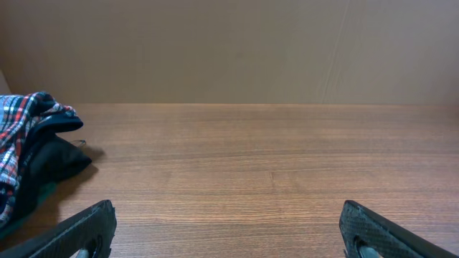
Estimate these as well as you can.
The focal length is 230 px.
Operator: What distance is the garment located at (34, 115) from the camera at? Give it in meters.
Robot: 0.326
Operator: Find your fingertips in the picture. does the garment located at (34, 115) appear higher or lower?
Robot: higher
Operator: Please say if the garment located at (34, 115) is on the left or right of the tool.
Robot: left
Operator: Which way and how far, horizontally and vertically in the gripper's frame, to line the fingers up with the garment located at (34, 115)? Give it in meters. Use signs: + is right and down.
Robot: -0.278, 0.053
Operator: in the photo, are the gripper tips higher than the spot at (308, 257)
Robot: yes
